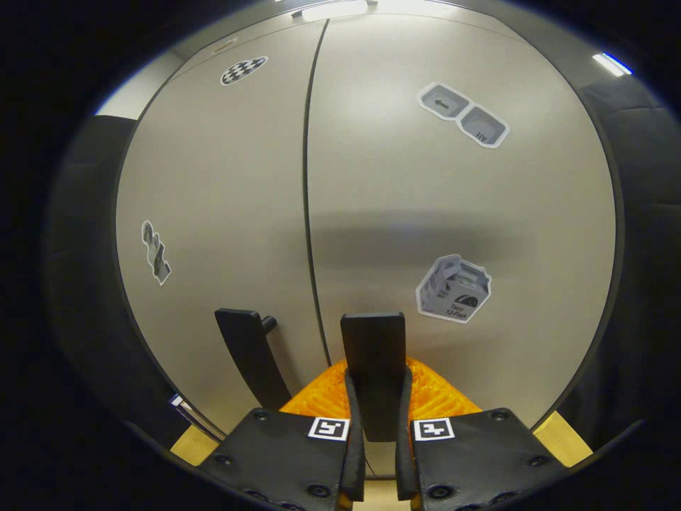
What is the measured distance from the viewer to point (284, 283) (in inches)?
5.46

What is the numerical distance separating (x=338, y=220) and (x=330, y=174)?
0.031 meters

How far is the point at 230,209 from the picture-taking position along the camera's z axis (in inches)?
5.49

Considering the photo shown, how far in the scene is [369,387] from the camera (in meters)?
0.098

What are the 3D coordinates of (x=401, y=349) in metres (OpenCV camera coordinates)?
(0.026, 0.049, 0.094)

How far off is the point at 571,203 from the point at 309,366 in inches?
9.14

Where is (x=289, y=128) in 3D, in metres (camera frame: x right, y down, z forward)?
(-0.037, -0.093, 0.125)

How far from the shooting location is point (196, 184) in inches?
5.65

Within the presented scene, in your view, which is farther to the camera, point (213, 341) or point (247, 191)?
point (213, 341)

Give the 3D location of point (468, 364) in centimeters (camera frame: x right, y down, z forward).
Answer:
(8.6, 8.8, 12.5)

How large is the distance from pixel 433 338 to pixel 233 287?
0.139 meters

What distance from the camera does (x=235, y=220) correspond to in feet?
0.458

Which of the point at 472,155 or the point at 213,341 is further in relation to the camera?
the point at 213,341

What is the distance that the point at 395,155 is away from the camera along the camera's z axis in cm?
11.7

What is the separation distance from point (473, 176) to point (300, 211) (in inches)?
4.10

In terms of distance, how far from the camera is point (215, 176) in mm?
139

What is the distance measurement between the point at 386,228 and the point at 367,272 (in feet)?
0.097

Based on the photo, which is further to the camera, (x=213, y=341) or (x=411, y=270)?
(x=213, y=341)

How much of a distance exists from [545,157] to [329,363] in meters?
0.223

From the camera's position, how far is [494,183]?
10.7 cm

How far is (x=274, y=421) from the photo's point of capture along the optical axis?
0.189 ft
